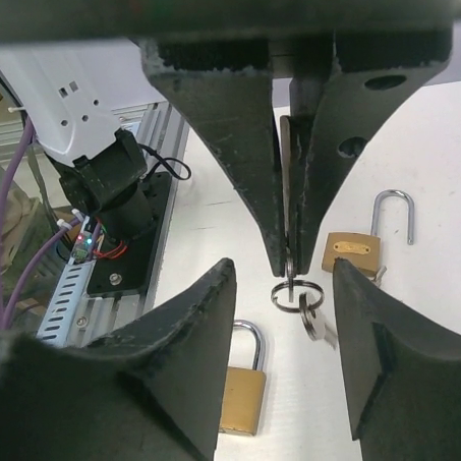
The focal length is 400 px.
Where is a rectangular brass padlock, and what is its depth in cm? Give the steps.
Location: (358, 247)
Endpoints: (325, 249), (379, 257)
Span in pixels = √((379 - 325)² + (257 - 249)²) = 55 px
Real span ≈ 5.7 cm
Distance = focal length × real span / span in pixels = 400 × 5.7 / 55 = 41.5 cm
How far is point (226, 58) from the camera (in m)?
0.065
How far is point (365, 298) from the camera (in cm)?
10.1
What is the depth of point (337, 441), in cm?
31.1
